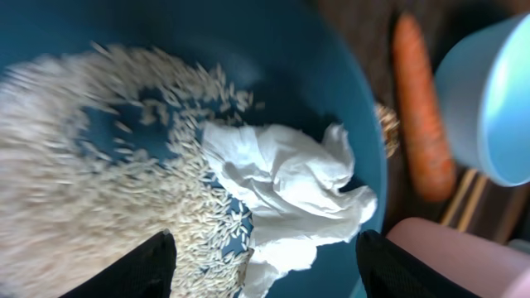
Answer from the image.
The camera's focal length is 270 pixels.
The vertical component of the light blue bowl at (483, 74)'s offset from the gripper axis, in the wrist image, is 43 mm up.
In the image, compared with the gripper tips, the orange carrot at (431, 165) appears higher.
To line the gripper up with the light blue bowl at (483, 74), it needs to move 130 mm to the right.
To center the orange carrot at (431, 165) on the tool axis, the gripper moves 116 mm to the right and 20 mm down.
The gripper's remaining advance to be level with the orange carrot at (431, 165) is 93 mm.
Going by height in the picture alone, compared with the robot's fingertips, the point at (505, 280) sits lower.
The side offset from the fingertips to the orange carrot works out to 116 mm to the right.
